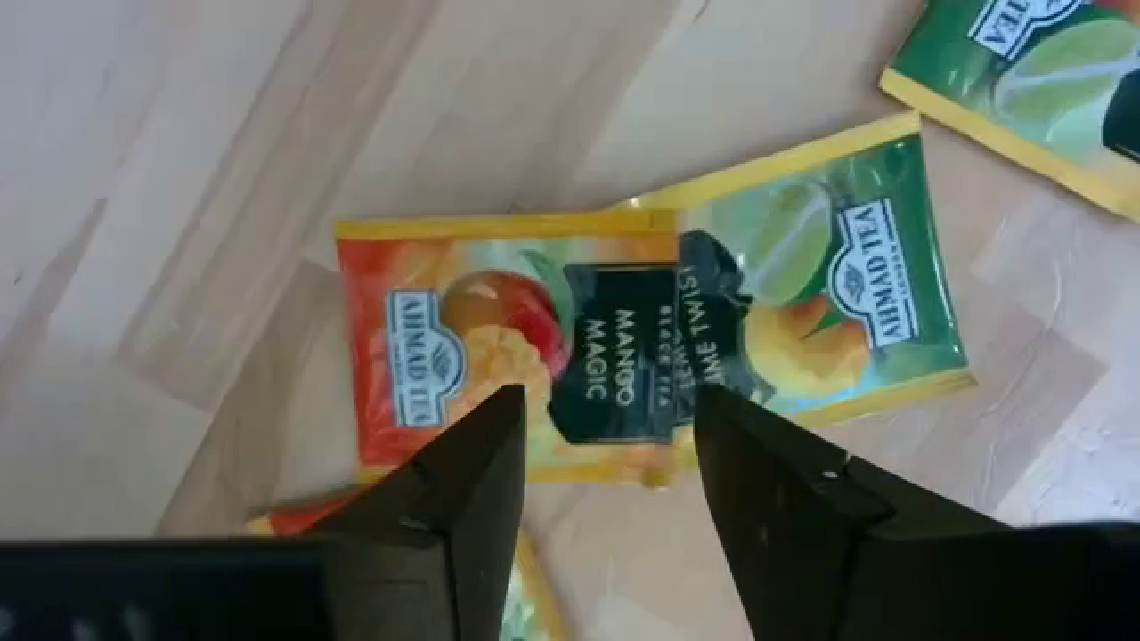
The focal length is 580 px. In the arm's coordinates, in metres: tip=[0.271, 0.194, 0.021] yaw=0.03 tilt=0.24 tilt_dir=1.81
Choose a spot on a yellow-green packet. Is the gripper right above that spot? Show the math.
Yellow-green packet: pixel (829, 285)
Going straight down, the gripper lands at: (618, 385)
Error right in the image ≈ 0.047 m
Error up in the image ≈ 0.024 m
Image right, in the arm's axes = (cos(yaw), sin(yaw)) = (cos(0.03), sin(0.03)) = (1.000, 0.030)
Image up, in the arm's axes = (-sin(yaw), cos(yaw)) = (-0.030, 1.000)
Move = error right × image right + error up × image up = 0.047 × (1.000, 0.030) + 0.024 × (-0.030, 1.000) = (0.046, 0.025) m
Target = tip + move = (0.271, 0.194) + (0.046, 0.025) = (0.317, 0.219) m
Distance to move = √(0.046² + 0.025²) = 0.052 m
Lined up (within 0.02 m)? 0.052 ≥ 0.02, so no
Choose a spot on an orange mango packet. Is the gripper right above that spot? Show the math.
Orange mango packet: pixel (508, 337)
Going straight down, the gripper lands at: (618, 385)
Error right in the image ≈ -0.025 m
Error up in the image ≈ 0.012 m
Image right, in the arm's axes = (cos(yaw), sin(yaw)) = (cos(0.03), sin(0.03)) = (1.000, 0.030)
Image up, in the arm's axes = (-sin(yaw), cos(yaw)) = (-0.030, 1.000)
Move = error right × image right + error up × image up = -0.025 × (1.000, 0.030) + 0.012 × (-0.030, 1.000) = (-0.025, 0.011) m
Target = tip + move = (0.271, 0.194) + (-0.025, 0.011) = (0.246, 0.205) m
Distance to move = √((-0.025)² + 0.011²) = 0.027 m
Lined up (within 0.02 m)? 0.027 ≥ 0.02, so no
